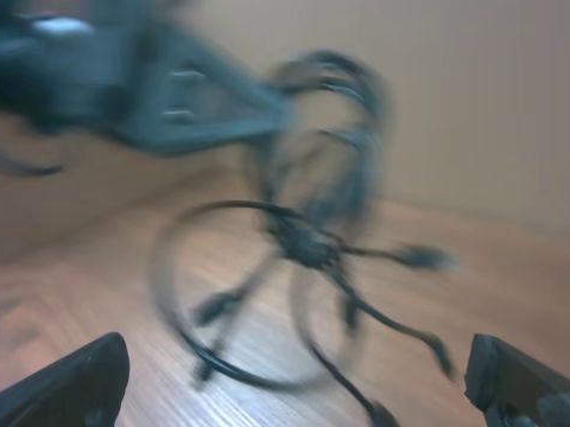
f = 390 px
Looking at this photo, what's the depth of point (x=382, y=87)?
About 71.0cm.
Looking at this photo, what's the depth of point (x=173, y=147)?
About 20.1cm.
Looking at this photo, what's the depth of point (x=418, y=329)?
About 49.4cm.
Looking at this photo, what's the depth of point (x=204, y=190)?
About 103.5cm.
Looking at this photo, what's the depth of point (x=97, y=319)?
About 62.7cm.
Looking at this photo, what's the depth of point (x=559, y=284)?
About 51.6cm.
